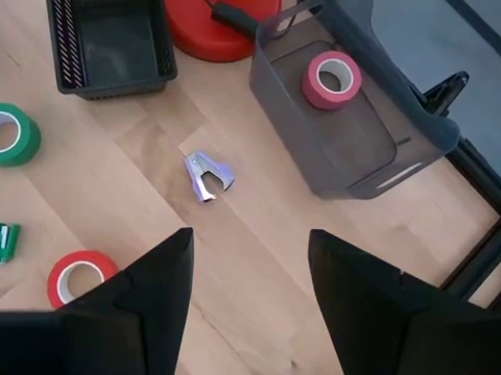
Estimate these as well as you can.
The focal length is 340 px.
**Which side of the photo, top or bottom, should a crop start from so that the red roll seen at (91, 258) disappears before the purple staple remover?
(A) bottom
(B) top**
A

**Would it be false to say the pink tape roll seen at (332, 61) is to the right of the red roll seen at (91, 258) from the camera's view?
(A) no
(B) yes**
A

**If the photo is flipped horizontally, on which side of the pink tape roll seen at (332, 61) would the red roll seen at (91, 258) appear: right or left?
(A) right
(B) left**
A

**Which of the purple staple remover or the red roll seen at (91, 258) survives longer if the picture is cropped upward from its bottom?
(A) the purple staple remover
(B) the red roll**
A

